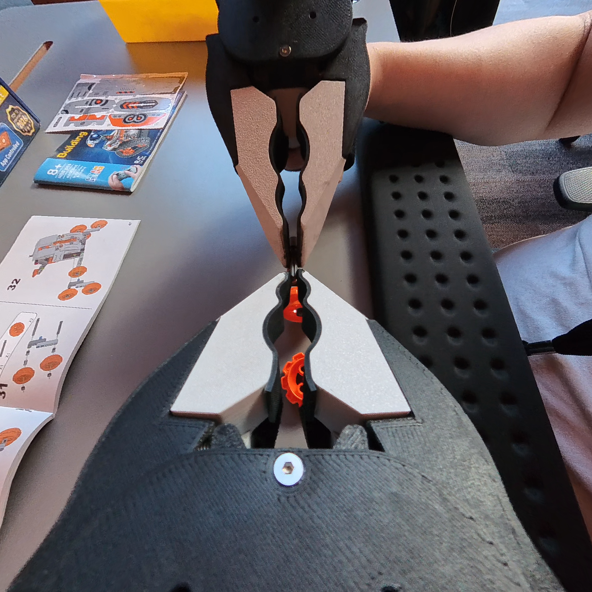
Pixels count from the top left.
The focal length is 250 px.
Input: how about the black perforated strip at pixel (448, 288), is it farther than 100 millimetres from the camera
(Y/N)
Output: Y
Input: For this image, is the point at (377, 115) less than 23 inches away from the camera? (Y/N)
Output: Y
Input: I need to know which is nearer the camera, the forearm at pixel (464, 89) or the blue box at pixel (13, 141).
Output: The forearm is in front.
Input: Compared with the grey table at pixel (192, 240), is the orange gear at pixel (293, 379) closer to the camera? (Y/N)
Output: Y
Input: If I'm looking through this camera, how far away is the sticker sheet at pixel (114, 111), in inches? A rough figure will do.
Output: About 13 inches.
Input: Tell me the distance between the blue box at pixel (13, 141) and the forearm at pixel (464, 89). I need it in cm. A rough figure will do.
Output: Just about 50 centimetres.
